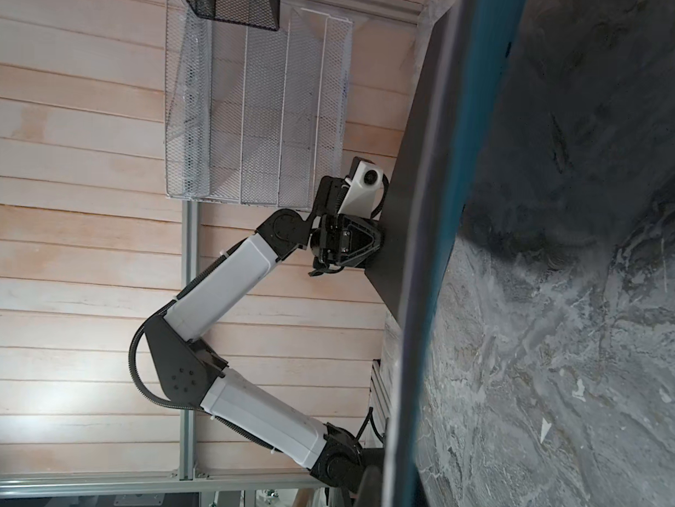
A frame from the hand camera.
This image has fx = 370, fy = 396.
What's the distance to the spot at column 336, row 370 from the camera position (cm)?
90.5
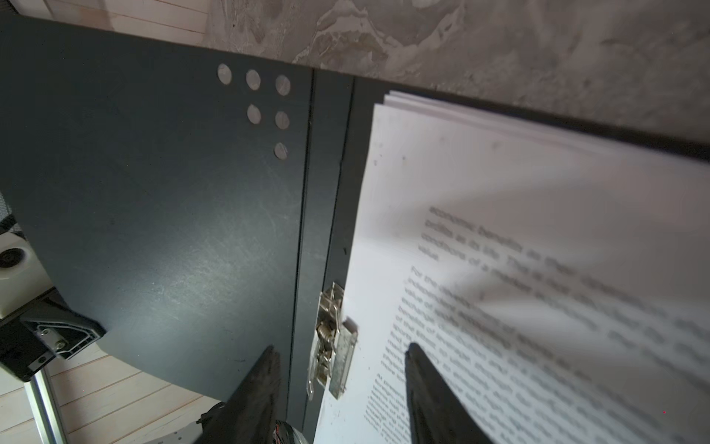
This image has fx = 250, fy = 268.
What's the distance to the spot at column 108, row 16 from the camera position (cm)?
47.4
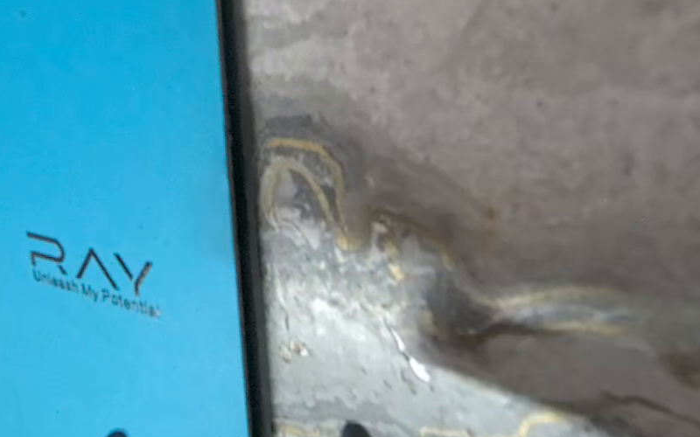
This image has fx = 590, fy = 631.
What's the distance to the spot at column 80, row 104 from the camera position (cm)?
11.6
